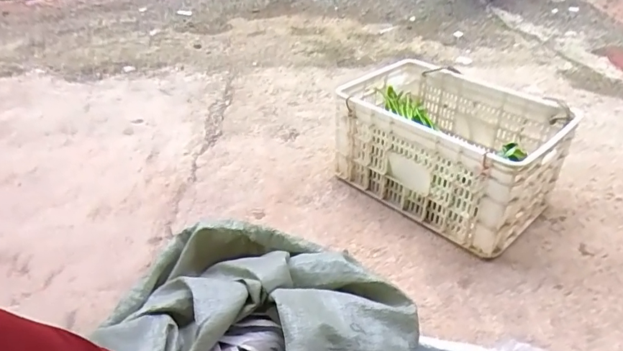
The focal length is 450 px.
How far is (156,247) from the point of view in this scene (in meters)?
1.28

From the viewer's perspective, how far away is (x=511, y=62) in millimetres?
2040

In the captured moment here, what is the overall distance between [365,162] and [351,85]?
247 mm

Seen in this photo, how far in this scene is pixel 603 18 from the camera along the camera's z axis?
7.633 ft

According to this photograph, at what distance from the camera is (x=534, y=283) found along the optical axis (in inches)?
44.22

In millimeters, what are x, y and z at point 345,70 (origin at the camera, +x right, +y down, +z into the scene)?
(152, -465, 2007)

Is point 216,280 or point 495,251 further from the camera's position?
point 495,251

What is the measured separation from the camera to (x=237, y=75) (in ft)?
6.92

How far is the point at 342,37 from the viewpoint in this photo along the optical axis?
91.92 inches

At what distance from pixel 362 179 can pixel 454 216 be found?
1.042 ft

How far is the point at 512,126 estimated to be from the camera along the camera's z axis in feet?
4.40

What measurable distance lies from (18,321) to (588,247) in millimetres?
1321

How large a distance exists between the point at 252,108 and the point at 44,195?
2.787 feet

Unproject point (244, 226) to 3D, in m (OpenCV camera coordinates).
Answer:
(-0.147, 0.111, 0.986)

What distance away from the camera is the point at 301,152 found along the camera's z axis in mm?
1646

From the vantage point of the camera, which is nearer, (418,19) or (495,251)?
(495,251)

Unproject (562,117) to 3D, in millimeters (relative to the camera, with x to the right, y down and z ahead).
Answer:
(653, -150, 1173)

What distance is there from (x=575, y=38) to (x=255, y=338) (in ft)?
7.04

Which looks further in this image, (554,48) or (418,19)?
(418,19)

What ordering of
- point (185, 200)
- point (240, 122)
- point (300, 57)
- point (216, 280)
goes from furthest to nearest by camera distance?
1. point (300, 57)
2. point (240, 122)
3. point (185, 200)
4. point (216, 280)

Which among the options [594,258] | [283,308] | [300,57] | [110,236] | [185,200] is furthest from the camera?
[300,57]

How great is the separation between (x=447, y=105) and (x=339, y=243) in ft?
1.89

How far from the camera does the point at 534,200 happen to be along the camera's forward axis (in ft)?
4.00
